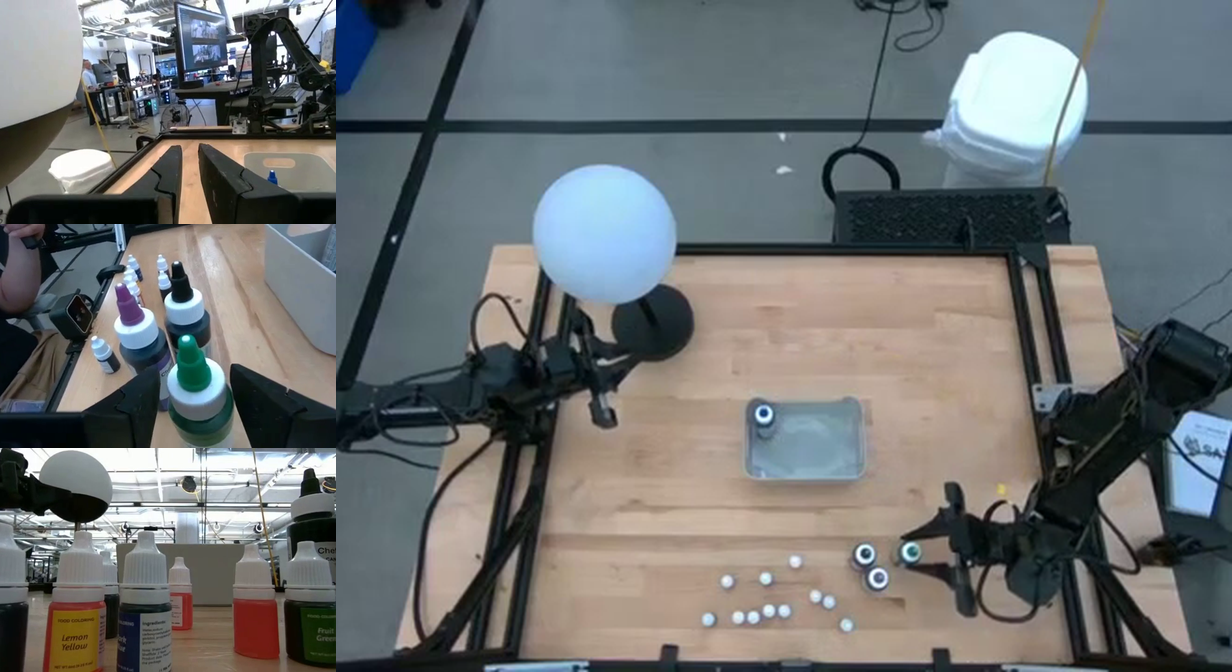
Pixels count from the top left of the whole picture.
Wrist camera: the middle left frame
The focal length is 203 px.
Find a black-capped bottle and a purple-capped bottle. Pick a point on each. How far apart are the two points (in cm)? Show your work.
Black-capped bottle: pixel (185, 308), depth ≈ 13.5 cm
Purple-capped bottle: pixel (137, 342), depth ≈ 13.0 cm
Offset across the image ≈ 3.8 cm
Depth offset = 13.5 - 13.0 = 0.5 cm
Distance = √(offset across the image² + depth offset²) = √(3.8² + 0.5²) = 3.8 cm
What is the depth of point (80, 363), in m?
0.251
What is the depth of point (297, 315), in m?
0.228
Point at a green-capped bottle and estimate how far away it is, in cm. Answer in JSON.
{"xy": [195, 389], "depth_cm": 8.5}
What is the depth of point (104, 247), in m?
3.223
